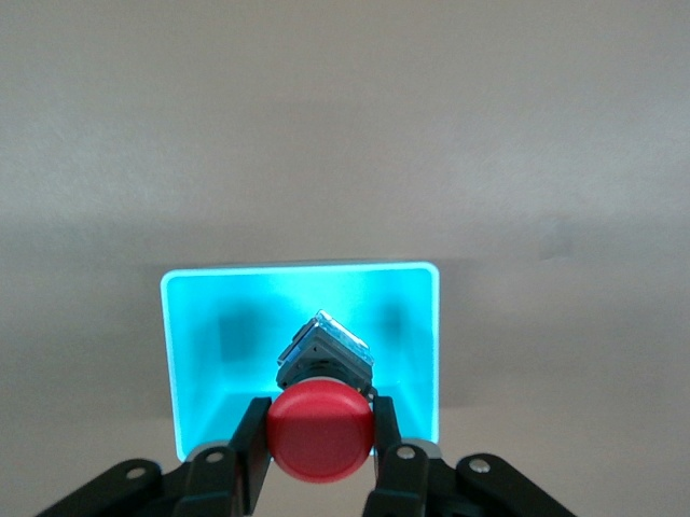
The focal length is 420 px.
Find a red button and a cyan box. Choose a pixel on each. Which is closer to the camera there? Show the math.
Red button: at (319, 428), depth: about 13.9 cm
Cyan box: at (231, 318), depth: about 28.6 cm
Compare the depths: 13.9 < 28.6
Closer: red button
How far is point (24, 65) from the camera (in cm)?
25.9
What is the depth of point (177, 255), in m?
0.280
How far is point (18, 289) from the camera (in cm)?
27.7
